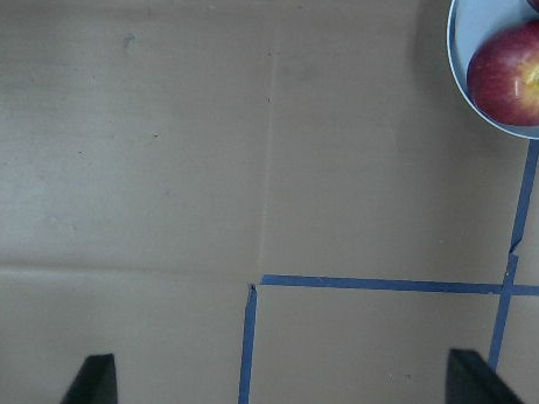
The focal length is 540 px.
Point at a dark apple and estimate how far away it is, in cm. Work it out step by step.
Location: (527, 72)
Opposite edges: (527, 21), (527, 125)
Apparent span = 125 - 21 = 104 px
Actual span ≈ 7.6 cm
Distance = focal length × actual span / apparent span = 540 × 7.6 / 104 = 39.5 cm
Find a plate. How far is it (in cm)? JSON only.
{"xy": [488, 2], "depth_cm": 43.2}
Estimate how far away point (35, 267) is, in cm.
49.0
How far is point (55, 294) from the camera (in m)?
0.497
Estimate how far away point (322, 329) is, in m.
0.512
